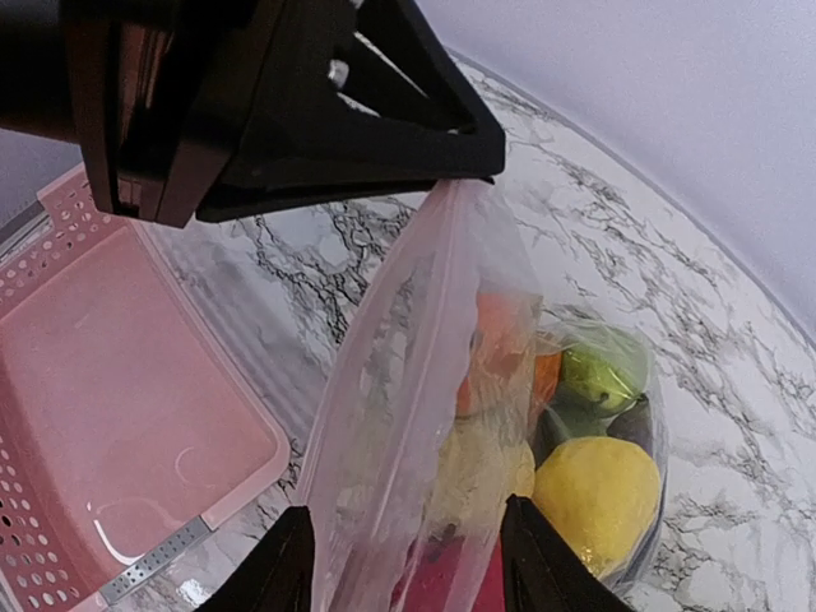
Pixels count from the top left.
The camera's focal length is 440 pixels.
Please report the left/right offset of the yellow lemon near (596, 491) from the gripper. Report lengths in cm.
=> 9.8cm right.
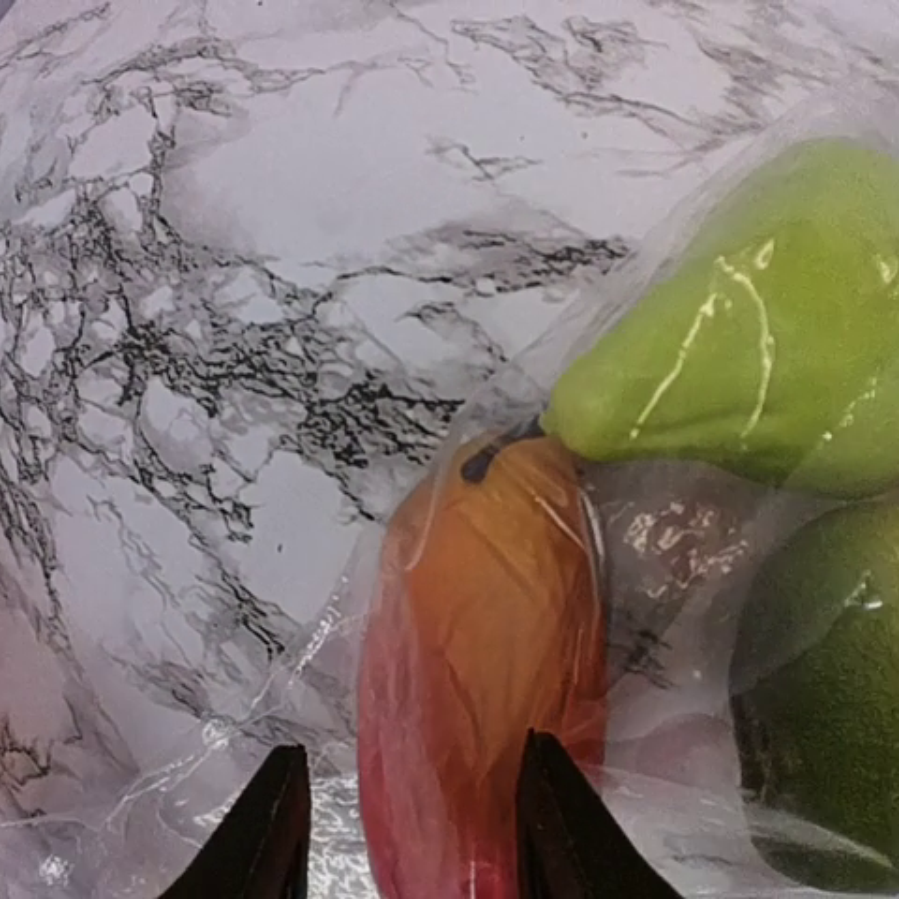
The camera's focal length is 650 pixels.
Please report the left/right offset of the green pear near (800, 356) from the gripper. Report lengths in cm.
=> 6.5cm right.
